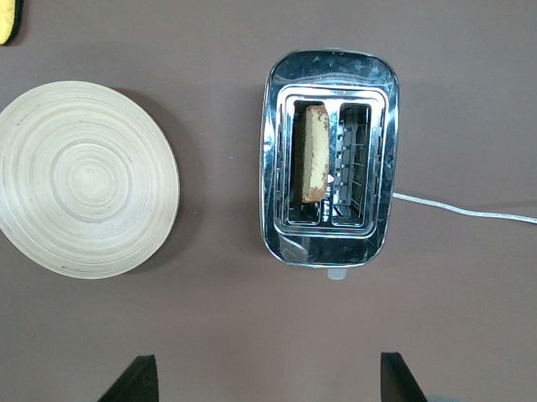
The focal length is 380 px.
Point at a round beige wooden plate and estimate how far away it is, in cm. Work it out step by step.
Position in the image: (80, 181)
Edge pixels: (13, 101), (148, 257)
Apparent size = sqrt((148 - 13)^2 + (257 - 101)^2) = 206 px
Physical size ≈ 30.0 cm
Distance = focal length * physical size / apparent size = 380 * 30.0 / 206 = 55.3 cm
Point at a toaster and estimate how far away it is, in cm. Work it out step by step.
Position in the image: (330, 113)
Edge pixels: (322, 267), (333, 49)
Apparent size = sqrt((333 - 322)^2 + (267 - 49)^2) = 218 px
Physical size ≈ 24.9 cm
Distance = focal length * physical size / apparent size = 380 * 24.9 / 218 = 43.4 cm
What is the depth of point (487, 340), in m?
0.67
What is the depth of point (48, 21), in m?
0.57
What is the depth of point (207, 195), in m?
0.62
